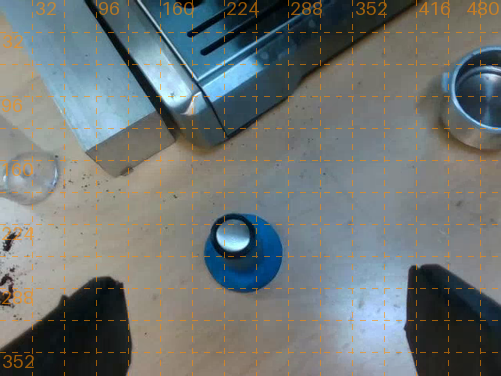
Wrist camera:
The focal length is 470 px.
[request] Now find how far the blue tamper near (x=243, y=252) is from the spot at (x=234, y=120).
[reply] About 10.5 cm apart.
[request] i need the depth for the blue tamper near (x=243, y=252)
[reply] Close to 24.9 cm.
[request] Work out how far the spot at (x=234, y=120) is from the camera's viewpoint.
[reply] 31.6 cm from the camera.
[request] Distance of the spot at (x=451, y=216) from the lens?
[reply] The spot at (x=451, y=216) sits about 31.6 cm away.
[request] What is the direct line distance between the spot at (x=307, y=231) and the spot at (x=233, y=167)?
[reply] 6.9 cm
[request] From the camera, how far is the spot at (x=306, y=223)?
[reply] Close to 32.1 cm.
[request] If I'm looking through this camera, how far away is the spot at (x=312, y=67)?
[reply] Estimated at 32.3 cm.
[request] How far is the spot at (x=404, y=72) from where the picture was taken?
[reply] It's about 34.6 cm away.
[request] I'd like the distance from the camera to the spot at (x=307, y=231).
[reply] It's roughly 31.9 cm from the lens.
